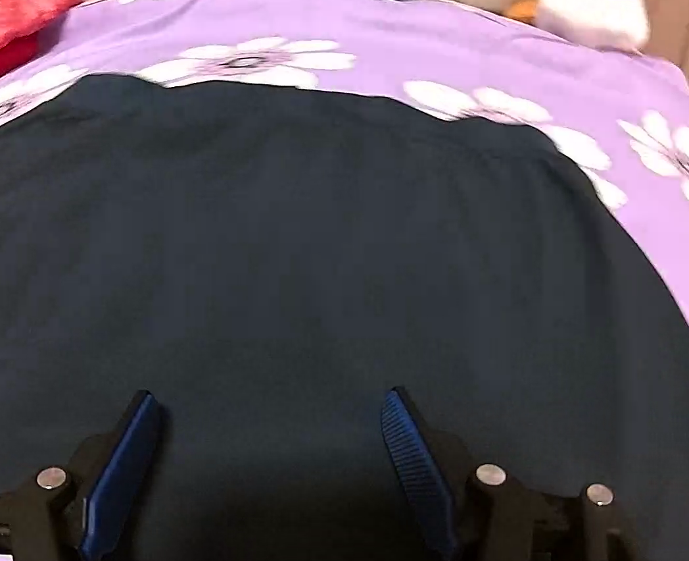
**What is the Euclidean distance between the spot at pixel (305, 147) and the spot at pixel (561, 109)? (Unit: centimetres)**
37.2 cm

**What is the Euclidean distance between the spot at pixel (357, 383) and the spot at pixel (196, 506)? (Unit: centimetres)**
6.1 cm

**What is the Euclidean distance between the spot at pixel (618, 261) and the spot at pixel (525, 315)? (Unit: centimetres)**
7.7 cm

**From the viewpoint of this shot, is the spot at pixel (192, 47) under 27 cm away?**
no

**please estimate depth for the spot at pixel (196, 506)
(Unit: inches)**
3.7 in

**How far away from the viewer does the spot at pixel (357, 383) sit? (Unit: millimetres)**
124 mm

